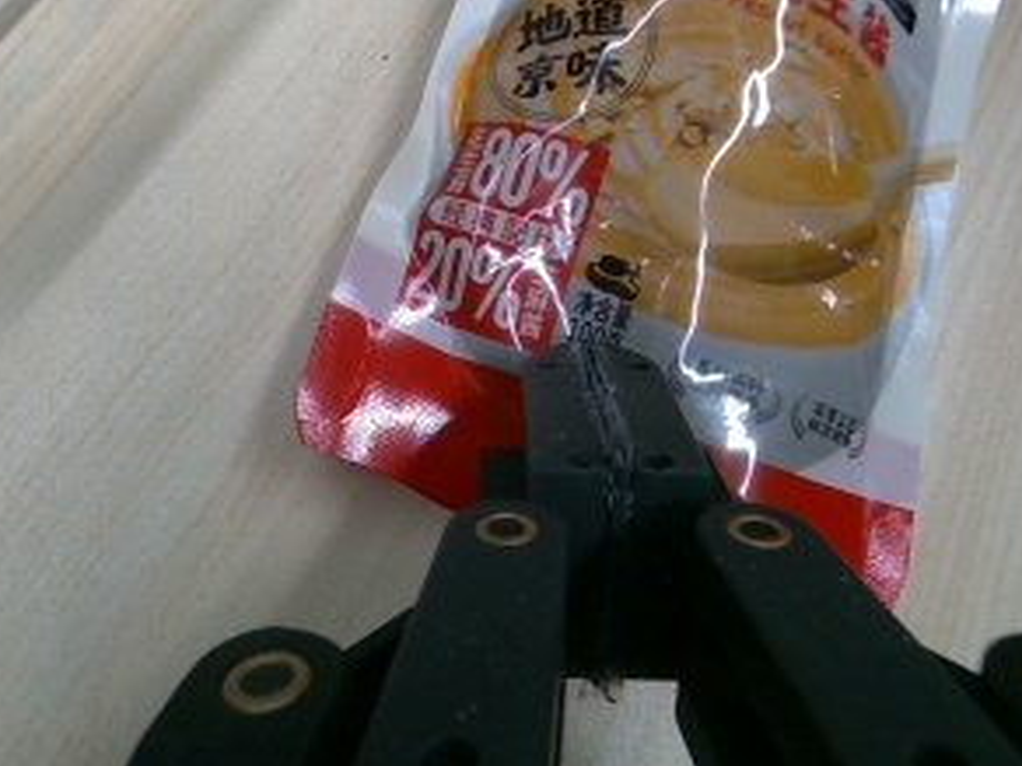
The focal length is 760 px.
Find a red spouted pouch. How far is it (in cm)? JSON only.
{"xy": [663, 190], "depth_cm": 10.9}
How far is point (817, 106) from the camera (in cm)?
11.5
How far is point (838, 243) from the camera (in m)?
0.114
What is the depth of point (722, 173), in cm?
11.1
